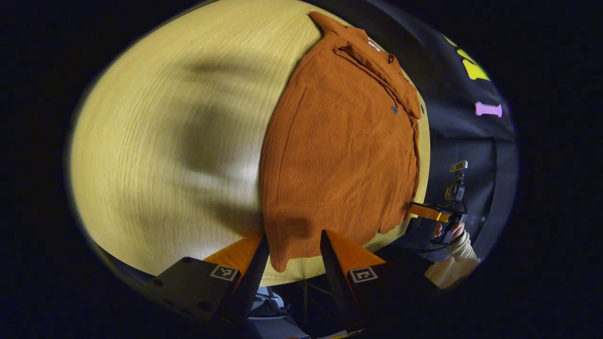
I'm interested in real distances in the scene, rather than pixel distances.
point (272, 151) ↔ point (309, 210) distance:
9 cm
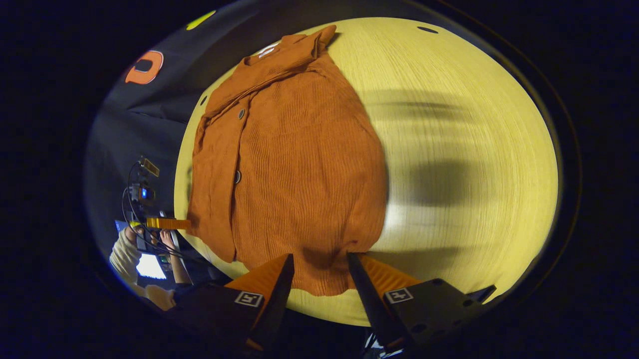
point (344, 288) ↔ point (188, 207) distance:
42 cm
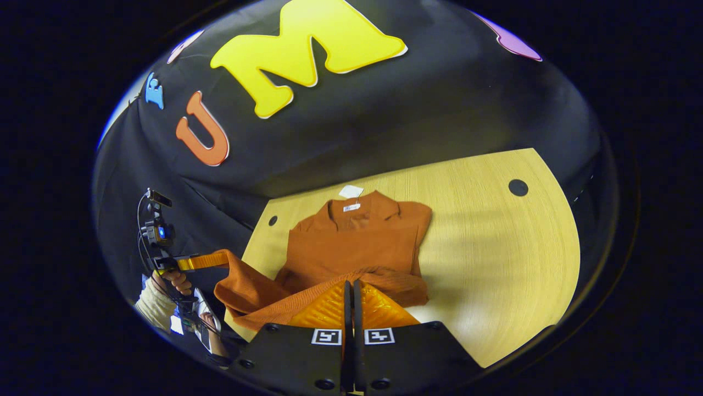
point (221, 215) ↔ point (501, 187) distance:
115 cm
